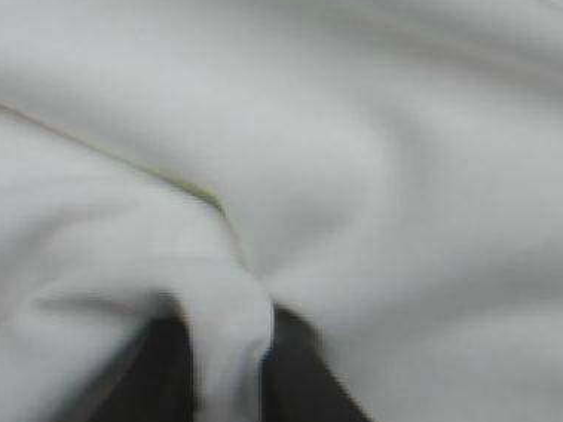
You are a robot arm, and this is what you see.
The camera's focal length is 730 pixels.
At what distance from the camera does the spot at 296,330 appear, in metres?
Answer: 0.113 metres
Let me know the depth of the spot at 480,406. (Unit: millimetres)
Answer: 129 millimetres
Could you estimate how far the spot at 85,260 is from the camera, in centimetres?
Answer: 11.6 centimetres
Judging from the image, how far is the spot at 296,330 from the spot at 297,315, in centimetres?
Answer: 0.8 centimetres
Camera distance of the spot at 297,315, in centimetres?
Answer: 12.0 centimetres
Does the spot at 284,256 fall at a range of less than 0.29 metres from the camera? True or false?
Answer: True
